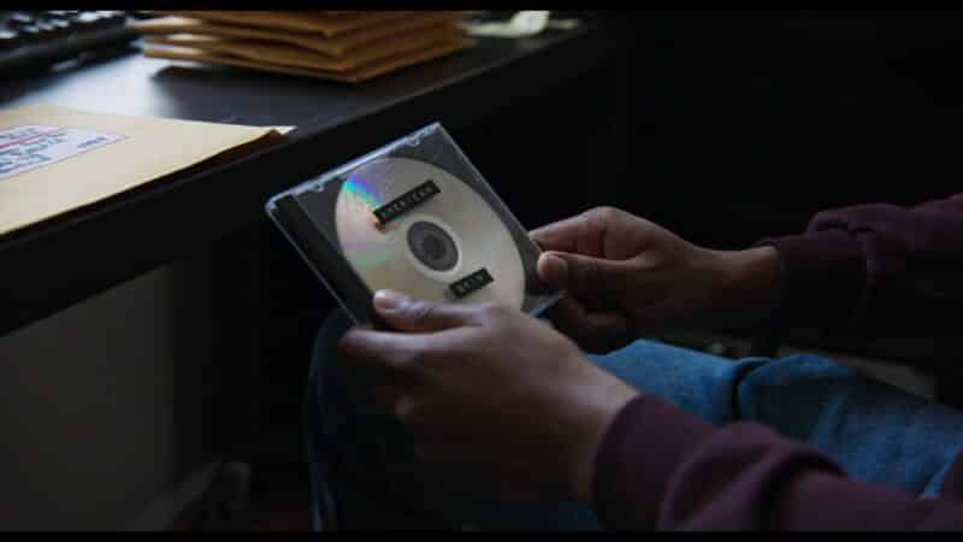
How far into the scene is the compact disc at [426, 235], counting from the camera (mm)?
=> approximately 778mm
Using depth, how far is the compact disc at [426, 235] from the slim cd case at [412, 229] (mm)?
=> approximately 10mm
Could you work out the distance between the stack of manila envelopes at [306, 40] and pixel [653, 429] (mm)?
=> approximately 440mm
In this image, which is closer: the stack of manila envelopes at [306, 40] or pixel [379, 432]?
=> pixel [379, 432]
